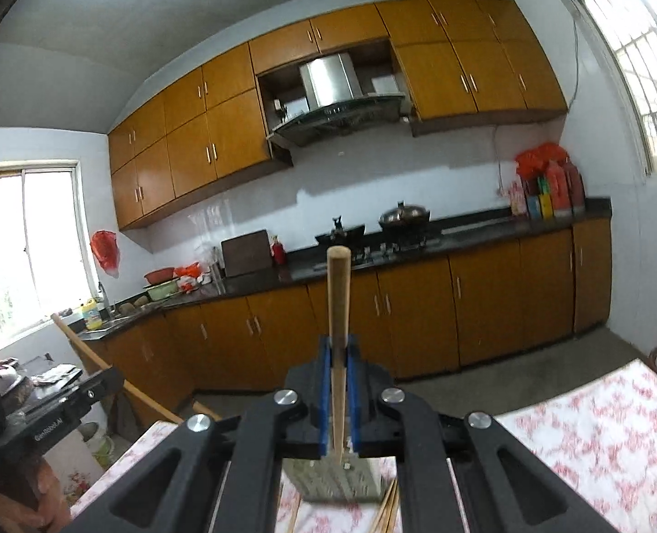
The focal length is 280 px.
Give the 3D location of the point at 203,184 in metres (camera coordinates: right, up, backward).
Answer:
(-0.848, 0.557, -1.727)

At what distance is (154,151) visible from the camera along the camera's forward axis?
1.758 meters

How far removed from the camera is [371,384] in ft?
0.285

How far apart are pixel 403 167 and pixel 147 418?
2427mm

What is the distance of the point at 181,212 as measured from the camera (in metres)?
2.234

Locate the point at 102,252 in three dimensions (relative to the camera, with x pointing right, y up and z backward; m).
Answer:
(-1.835, 0.127, -1.739)

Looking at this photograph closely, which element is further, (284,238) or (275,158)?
(284,238)

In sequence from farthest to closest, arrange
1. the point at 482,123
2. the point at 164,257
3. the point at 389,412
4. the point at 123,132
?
the point at 164,257
the point at 123,132
the point at 482,123
the point at 389,412

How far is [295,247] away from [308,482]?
5.971 ft

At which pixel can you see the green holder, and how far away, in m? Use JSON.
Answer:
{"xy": [335, 483], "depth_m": 0.299}

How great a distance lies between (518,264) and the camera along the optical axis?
1242mm

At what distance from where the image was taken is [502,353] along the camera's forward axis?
1.361m

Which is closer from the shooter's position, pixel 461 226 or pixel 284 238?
pixel 461 226

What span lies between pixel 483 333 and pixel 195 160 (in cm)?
212.8

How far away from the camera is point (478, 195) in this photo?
1717mm

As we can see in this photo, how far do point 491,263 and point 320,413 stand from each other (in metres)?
1.469

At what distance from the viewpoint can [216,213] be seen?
2.159 meters

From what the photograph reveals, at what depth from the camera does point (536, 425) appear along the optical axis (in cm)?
32.8
